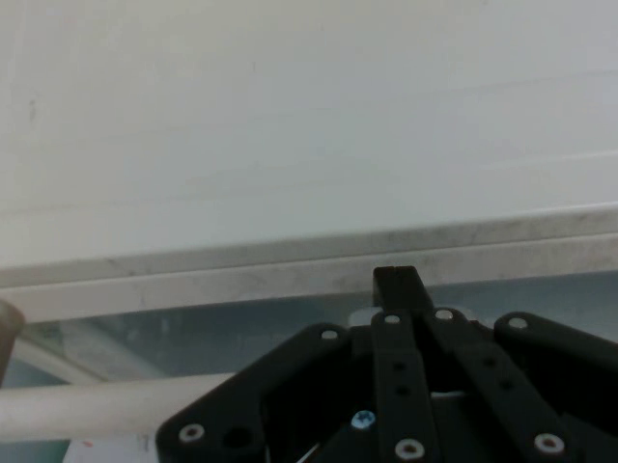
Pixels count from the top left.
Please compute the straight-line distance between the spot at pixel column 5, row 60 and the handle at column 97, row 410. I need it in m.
roughly 0.160 m
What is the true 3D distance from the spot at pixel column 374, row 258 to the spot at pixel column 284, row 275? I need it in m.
roughly 0.034 m
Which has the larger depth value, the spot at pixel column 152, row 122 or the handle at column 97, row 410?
the spot at pixel column 152, row 122
